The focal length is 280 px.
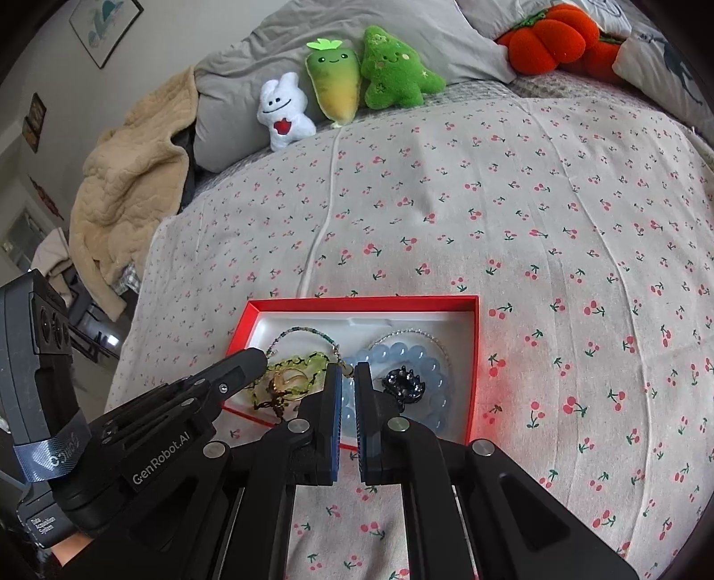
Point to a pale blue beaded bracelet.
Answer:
(415, 357)

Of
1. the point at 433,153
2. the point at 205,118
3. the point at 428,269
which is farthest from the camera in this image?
the point at 205,118

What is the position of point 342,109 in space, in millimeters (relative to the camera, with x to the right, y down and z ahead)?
(-14, -397, 465)

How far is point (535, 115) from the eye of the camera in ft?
0.804

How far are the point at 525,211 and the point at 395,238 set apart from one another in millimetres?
136

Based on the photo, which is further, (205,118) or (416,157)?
(205,118)

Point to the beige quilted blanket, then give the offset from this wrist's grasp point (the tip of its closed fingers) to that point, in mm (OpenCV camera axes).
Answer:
[130, 188], offset (-777, -439, 545)

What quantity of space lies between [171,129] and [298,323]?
2.765 ft

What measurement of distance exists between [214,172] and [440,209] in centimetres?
81.3

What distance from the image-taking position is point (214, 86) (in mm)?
575

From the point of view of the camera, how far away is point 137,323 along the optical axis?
52.6 cm

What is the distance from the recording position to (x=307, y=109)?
505 mm

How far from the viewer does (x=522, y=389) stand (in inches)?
5.73

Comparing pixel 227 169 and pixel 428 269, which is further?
pixel 227 169

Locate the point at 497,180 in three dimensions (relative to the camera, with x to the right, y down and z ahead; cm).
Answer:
(16.1, -13.2, 24.6)

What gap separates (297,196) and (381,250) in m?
0.188

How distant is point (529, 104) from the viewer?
25.8cm

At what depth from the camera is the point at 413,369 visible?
151mm

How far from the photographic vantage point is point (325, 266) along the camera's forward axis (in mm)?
278
